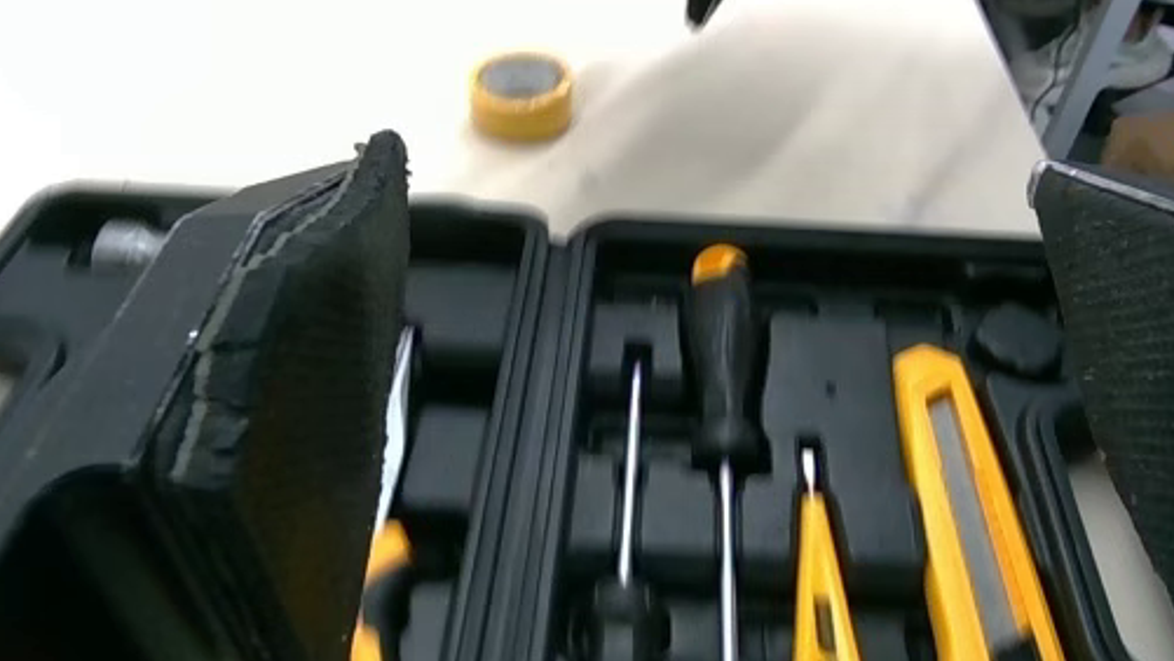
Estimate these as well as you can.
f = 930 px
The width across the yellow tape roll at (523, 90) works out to 4.4 cm.
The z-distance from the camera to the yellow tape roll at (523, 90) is 41.9 cm.
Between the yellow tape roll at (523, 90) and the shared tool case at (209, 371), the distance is 37.2 cm.
